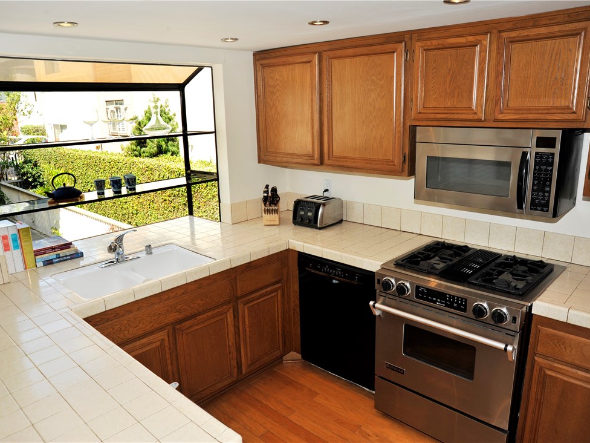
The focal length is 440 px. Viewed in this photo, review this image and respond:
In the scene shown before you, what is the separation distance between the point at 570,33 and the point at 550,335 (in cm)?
132

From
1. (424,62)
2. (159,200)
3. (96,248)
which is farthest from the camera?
(159,200)

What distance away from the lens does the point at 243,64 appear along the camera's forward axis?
10.6 ft

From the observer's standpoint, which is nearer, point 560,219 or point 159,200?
point 560,219

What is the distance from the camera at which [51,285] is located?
7.55 ft

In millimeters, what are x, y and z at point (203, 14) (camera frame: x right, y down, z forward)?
(-390, -882, 1891)

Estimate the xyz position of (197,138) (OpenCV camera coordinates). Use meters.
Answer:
(-0.75, -0.64, 3.41)

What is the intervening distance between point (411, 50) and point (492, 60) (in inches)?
17.7

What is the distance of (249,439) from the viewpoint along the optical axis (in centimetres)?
250

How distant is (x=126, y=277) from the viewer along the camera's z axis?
2.68m

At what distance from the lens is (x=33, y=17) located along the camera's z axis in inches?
73.4

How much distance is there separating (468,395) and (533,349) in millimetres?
403

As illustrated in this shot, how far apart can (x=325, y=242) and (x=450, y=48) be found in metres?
1.32

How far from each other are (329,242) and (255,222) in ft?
2.55

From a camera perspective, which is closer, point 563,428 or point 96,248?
point 563,428

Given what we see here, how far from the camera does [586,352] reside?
6.21ft

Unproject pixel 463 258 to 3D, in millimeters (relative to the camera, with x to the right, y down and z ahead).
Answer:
(941, 207, 2485)

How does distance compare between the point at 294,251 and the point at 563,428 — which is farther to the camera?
the point at 294,251

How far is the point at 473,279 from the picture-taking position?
2182 millimetres

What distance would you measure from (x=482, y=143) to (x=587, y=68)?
1.75 ft

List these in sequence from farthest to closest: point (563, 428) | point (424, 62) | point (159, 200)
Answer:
point (159, 200) > point (424, 62) > point (563, 428)

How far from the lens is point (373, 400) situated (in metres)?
2.76

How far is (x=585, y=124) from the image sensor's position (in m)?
1.99
